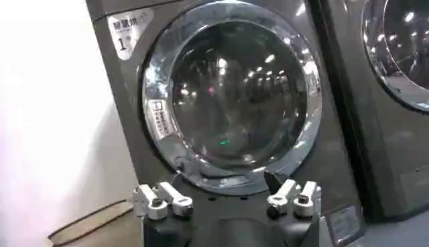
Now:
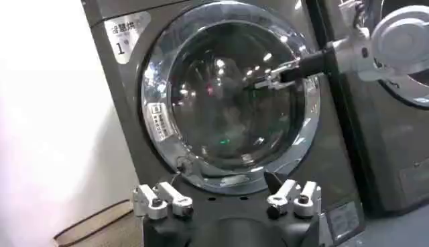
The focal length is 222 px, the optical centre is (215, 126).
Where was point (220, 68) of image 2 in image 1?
[222, 69]
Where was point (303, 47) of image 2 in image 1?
[307, 50]
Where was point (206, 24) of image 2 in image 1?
[209, 23]
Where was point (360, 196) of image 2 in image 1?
[360, 200]
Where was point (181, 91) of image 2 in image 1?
[182, 91]
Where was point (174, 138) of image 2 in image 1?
[175, 136]
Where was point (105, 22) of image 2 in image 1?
[108, 17]
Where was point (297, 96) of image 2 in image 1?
[299, 97]
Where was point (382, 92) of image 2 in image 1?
[384, 95]
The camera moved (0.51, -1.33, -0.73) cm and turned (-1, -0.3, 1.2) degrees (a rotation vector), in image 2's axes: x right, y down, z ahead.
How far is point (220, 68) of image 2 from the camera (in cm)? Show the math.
Match in image 1: (222, 69)
Lens distortion: small
With the camera's turn undone = (222, 69) rotated by (1, 0.3, -1.2) degrees = (222, 65)
Disparity in y = 65 - 68 = -3 px, too small to triangulate
Depth by eye: about 67.9 cm
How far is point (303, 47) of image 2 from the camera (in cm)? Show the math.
Match in image 1: (307, 50)
Lens distortion: small
With the camera's turn undone = (307, 50) rotated by (1, 0.3, -1.2) degrees = (307, 44)
Disparity in x = 307 - 303 = 4 px, too small to triangulate
Depth by eye: about 69.5 cm
